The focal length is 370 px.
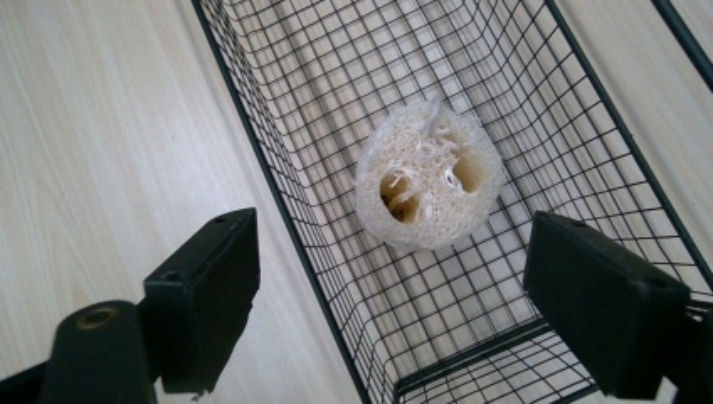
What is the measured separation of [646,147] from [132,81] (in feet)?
1.13

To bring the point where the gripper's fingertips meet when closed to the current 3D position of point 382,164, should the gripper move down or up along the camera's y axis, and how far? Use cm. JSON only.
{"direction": "up", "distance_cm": 2.2}

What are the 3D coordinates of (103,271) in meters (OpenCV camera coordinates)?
(-0.170, 0.047, 0.244)

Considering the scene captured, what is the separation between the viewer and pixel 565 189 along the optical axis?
0.23 metres

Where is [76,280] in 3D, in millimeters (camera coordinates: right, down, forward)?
(-189, 53, 245)

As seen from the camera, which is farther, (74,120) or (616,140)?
(74,120)

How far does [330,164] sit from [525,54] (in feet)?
0.48

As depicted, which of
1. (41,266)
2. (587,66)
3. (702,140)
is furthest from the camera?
(41,266)

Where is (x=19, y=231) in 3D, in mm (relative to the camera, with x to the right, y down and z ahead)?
(-234, 21, 253)

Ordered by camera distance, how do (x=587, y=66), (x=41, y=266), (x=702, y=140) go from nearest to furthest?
(x=587, y=66)
(x=702, y=140)
(x=41, y=266)

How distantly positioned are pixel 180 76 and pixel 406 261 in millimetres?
202

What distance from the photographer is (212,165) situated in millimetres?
247

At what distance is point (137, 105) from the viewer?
0.844 ft

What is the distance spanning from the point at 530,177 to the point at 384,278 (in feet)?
0.36

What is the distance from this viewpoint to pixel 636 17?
0.757 feet

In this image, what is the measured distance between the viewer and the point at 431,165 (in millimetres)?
155

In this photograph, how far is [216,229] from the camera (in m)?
0.09

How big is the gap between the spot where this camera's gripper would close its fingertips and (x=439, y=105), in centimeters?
6.1

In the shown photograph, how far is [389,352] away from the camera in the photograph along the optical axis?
222mm

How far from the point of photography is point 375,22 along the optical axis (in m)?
0.25

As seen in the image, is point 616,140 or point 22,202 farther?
point 22,202

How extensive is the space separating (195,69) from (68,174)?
116 mm

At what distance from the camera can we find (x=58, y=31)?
27.0 centimetres

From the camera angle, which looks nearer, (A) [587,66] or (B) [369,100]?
(A) [587,66]

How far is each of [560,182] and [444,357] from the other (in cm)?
12.8

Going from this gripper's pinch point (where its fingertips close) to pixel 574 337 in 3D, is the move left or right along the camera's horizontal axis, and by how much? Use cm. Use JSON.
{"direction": "right", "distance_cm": 3.8}

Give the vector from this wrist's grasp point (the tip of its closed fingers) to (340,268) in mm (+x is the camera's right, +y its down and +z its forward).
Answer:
(-19, 36, 119)
